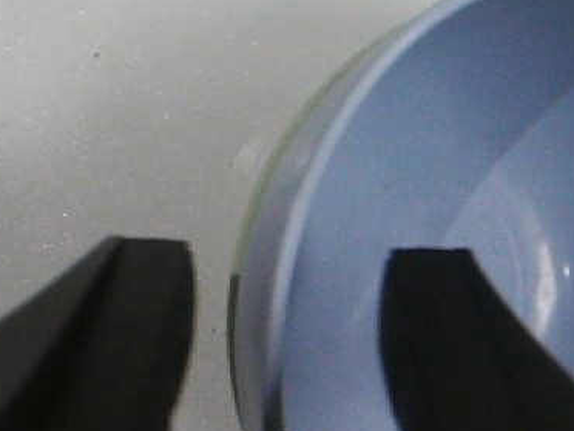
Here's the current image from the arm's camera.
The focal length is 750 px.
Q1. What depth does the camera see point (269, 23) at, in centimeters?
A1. The distance from the camera to point (269, 23) comes out to 20.5 centimeters.

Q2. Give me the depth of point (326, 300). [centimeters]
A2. Point (326, 300) has a depth from the camera of 18.3 centimeters.

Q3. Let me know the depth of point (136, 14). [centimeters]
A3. The depth of point (136, 14) is 20.1 centimeters.

